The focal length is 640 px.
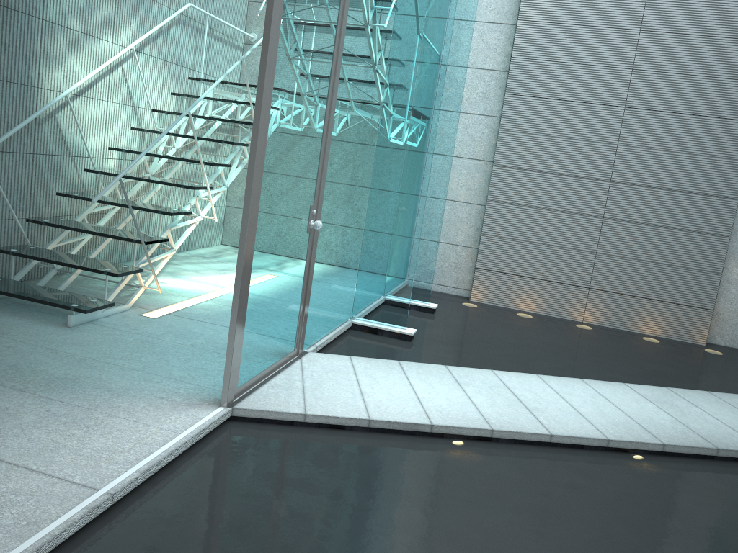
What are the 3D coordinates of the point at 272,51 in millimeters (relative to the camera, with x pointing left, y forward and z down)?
(363, 2412, -767)

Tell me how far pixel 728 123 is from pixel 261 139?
14.1ft

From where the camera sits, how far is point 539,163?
553 cm

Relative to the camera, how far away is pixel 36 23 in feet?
12.5

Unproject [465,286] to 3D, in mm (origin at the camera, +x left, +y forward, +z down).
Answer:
(-909, 5990, 299)

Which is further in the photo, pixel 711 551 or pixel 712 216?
pixel 712 216

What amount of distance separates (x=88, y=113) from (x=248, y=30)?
2.38 metres

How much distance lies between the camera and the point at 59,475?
192 centimetres

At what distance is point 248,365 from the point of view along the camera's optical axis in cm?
274

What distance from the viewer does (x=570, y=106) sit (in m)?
5.43

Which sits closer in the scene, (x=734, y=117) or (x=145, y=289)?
(x=145, y=289)

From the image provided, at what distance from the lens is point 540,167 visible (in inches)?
218

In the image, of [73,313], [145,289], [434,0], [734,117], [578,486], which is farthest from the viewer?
[734,117]

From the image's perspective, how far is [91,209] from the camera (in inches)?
166

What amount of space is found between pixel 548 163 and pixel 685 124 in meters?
1.10

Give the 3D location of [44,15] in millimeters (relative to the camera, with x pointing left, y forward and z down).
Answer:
(1954, 3845, -1439)

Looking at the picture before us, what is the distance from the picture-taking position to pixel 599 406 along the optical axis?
3253mm

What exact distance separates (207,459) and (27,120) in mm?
2547

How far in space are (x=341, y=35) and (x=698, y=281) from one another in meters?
3.83

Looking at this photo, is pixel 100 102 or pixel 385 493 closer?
pixel 385 493

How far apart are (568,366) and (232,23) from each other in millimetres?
4315

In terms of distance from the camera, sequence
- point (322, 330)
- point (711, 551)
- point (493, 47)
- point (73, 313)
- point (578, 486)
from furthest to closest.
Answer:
point (493, 47)
point (322, 330)
point (73, 313)
point (578, 486)
point (711, 551)

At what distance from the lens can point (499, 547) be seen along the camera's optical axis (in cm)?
198
